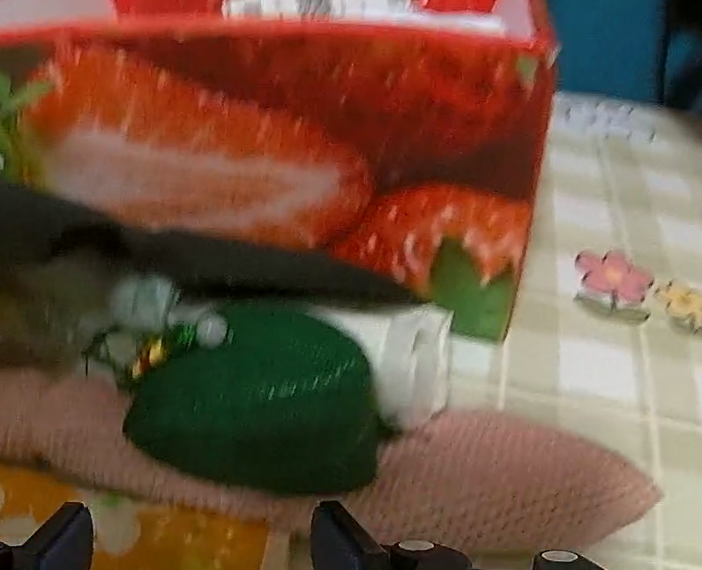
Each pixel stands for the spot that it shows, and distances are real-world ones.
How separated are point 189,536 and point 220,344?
60 millimetres

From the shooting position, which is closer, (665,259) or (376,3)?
(665,259)

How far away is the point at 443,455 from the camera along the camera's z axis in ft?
0.636

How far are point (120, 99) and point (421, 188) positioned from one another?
0.117 metres

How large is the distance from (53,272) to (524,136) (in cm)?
16.6

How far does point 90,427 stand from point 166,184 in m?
0.109

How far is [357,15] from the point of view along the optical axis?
408 mm

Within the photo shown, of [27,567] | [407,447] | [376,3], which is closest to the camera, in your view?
[27,567]

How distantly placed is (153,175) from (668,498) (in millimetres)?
233

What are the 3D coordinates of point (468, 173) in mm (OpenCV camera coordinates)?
(42, -39, 225)

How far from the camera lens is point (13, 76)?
0.237 metres

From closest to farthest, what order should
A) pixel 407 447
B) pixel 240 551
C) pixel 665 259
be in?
1. pixel 240 551
2. pixel 407 447
3. pixel 665 259

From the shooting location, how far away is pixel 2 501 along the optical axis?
0.595ft

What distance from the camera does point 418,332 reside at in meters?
0.201

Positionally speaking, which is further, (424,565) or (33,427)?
(33,427)

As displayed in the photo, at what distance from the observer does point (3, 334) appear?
19.9cm

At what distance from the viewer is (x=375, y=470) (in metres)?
0.191

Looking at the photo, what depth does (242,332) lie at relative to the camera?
6.57 inches

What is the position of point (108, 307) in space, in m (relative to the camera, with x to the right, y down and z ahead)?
(-0.087, 0.008, 0.227)

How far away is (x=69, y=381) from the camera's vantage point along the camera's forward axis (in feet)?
0.670

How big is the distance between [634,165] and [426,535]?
32.4 centimetres

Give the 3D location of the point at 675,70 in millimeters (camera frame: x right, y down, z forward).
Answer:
(362, -236, 628)

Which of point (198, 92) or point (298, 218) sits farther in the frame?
point (298, 218)
